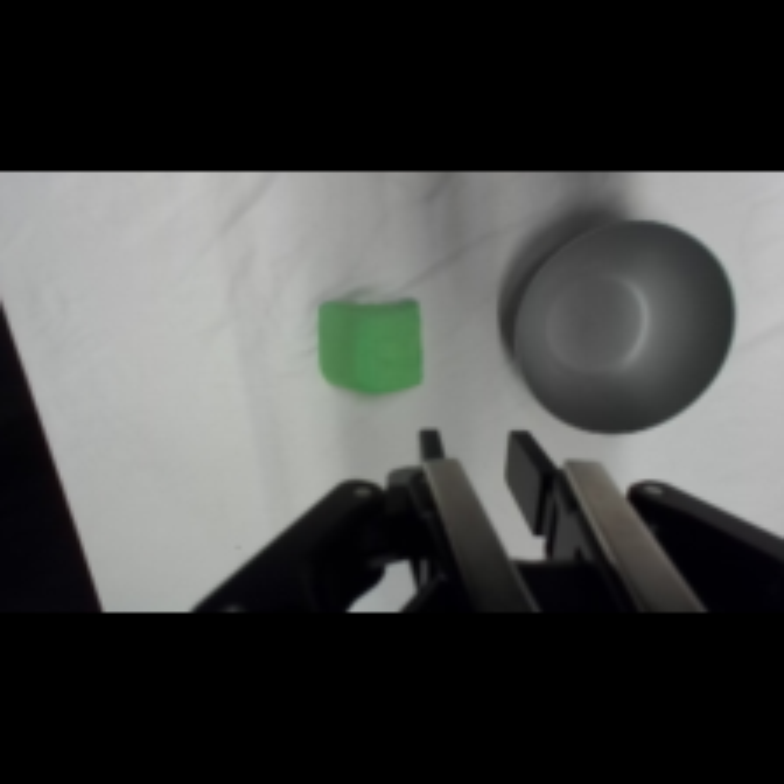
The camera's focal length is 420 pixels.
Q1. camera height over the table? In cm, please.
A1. 42.1 centimeters

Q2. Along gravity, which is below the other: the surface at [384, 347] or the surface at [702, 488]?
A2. the surface at [702, 488]

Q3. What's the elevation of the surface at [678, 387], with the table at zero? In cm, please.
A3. 4.5 centimeters

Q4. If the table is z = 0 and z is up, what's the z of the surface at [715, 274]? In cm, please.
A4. 5.4 centimeters

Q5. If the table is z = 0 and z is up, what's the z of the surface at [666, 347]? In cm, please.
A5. 2.1 centimeters

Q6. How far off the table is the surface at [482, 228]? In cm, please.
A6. 0.0 centimeters

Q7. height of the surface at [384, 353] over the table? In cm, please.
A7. 3.9 centimeters

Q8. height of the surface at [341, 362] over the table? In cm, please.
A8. 3.5 centimeters

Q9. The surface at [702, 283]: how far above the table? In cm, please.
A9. 4.5 centimeters

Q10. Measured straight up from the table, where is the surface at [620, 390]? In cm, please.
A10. 1.9 centimeters

